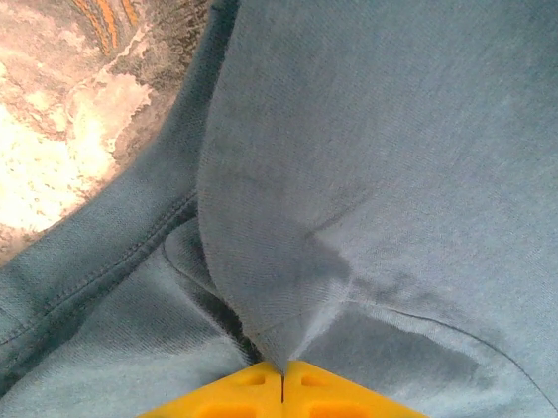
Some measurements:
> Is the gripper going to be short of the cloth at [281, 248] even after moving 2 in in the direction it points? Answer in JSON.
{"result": false}
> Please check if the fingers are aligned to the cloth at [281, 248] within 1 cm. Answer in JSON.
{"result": false}
